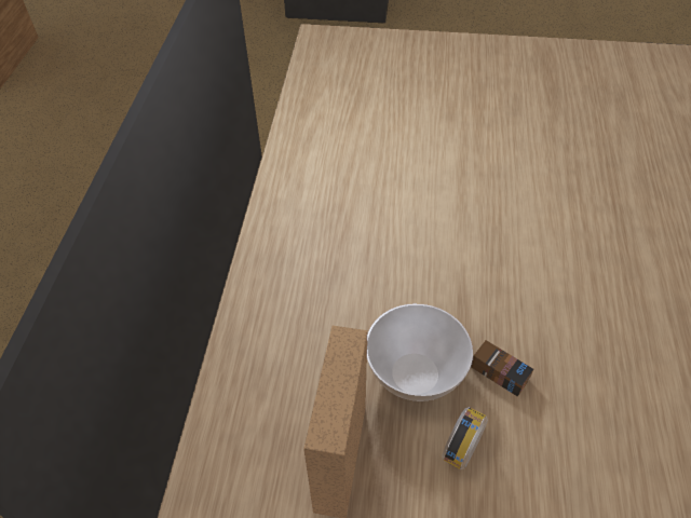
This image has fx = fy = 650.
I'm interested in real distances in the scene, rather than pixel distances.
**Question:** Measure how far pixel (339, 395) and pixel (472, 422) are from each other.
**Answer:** 233 mm.

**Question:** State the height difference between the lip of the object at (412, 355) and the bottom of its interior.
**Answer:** 79 mm.

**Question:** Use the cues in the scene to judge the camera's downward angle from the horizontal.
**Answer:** 51°.

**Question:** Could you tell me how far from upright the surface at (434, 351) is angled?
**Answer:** 41°.

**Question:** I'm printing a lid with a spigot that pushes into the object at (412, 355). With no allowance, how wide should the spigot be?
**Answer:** 158 mm.

